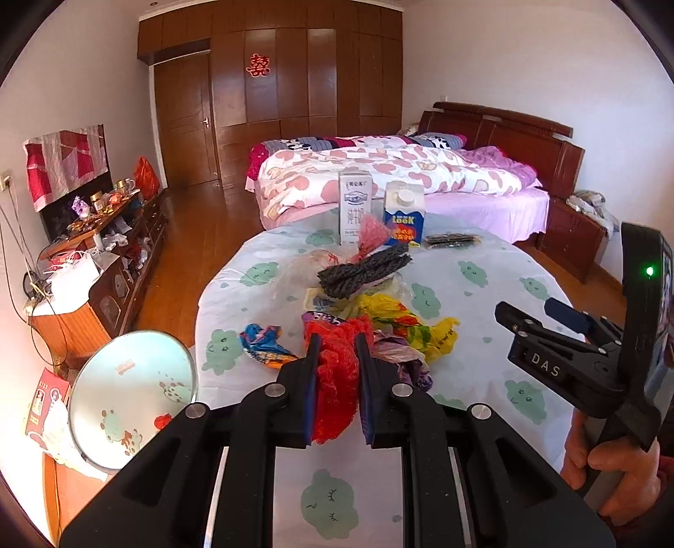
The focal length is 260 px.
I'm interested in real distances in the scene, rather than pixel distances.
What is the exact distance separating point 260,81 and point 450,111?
2311mm

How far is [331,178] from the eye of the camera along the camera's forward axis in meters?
1.006

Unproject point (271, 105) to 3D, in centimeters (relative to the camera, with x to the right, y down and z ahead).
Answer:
(-83.6, -216.0, 268.2)

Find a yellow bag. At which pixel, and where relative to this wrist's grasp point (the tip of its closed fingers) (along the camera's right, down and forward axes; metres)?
(405,321), offset (0.068, 0.009, 0.123)

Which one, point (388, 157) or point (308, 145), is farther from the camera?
point (308, 145)

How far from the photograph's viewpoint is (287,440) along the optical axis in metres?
0.063

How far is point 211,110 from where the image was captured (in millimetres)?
2554

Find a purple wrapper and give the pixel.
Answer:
(405, 363)

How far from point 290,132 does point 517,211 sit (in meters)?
2.820

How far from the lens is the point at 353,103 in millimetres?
3016

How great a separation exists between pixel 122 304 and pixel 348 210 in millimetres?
1246

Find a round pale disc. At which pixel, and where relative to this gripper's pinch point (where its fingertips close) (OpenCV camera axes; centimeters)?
[131, 396], offset (-34.3, 16.4, 16.5)

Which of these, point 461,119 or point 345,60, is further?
point 345,60

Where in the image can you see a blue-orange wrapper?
(263, 342)

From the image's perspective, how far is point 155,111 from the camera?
2456 millimetres

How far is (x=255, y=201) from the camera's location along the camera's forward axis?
2.544m

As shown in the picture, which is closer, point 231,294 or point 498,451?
point 498,451

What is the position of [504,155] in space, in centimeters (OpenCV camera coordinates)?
(139.2, -102.0, 167.3)

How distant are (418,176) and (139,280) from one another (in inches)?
64.34

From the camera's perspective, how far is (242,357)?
25.9 cm

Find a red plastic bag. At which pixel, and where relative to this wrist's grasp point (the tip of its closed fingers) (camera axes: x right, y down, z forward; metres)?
(337, 380), offset (0.000, 0.004, -0.036)

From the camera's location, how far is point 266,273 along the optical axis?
0.387 metres
